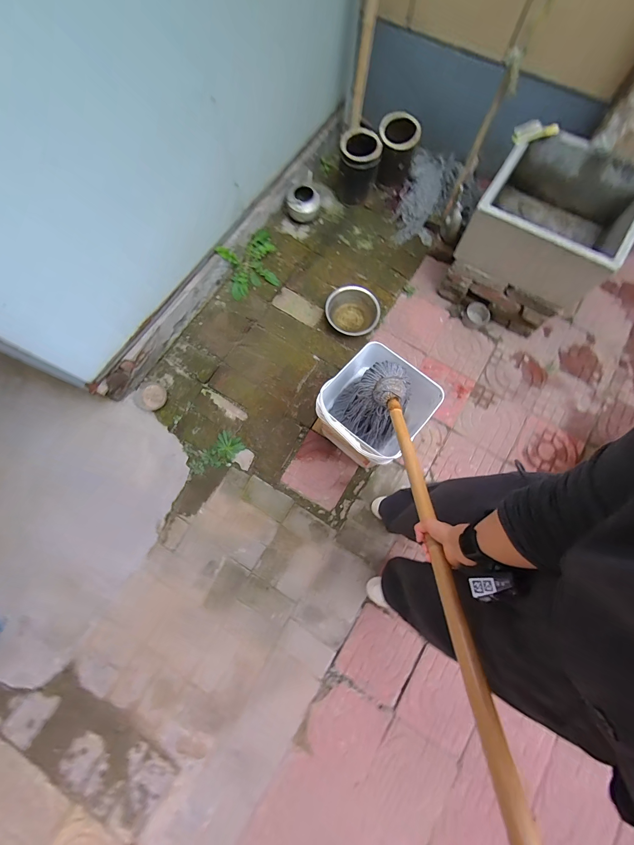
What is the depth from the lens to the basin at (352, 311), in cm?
138.1
